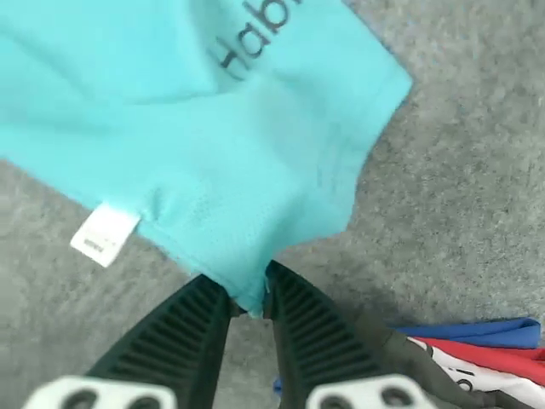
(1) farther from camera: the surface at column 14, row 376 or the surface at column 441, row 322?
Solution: The surface at column 441, row 322
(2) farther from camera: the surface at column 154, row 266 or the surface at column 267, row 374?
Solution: The surface at column 267, row 374
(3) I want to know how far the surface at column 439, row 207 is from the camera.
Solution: 22.4 cm
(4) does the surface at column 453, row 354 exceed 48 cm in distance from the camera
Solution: No
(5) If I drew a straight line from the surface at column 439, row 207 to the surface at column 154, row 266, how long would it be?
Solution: 16.6 cm
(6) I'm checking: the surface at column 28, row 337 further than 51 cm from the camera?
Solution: No
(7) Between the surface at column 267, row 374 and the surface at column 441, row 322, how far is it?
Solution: 11.8 cm
